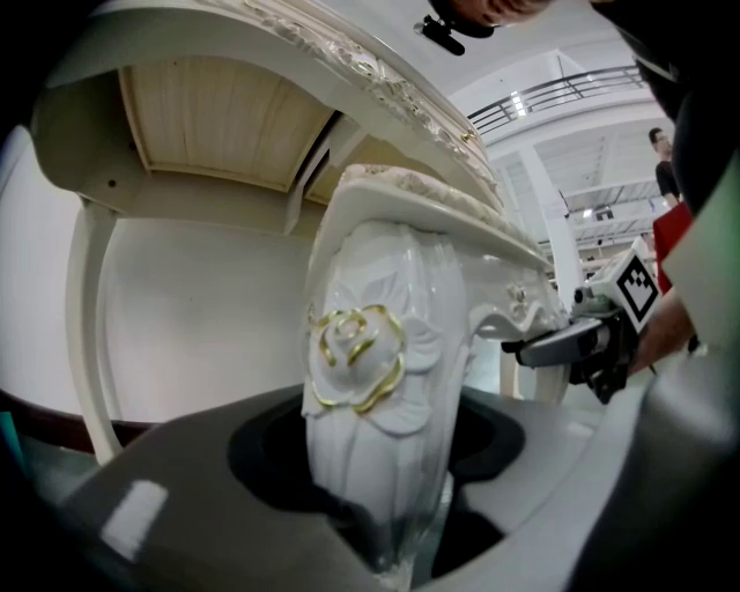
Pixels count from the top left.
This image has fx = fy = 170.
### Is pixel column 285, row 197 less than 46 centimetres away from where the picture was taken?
Yes

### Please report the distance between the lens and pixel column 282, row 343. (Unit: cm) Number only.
35.2

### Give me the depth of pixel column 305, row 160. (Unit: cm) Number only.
26.8

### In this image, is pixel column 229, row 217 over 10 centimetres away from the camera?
Yes

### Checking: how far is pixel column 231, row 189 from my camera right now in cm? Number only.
26.5

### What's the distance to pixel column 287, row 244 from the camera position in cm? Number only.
36.0

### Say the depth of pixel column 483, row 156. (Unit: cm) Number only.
29.8

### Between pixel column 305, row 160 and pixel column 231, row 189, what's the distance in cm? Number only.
16.9

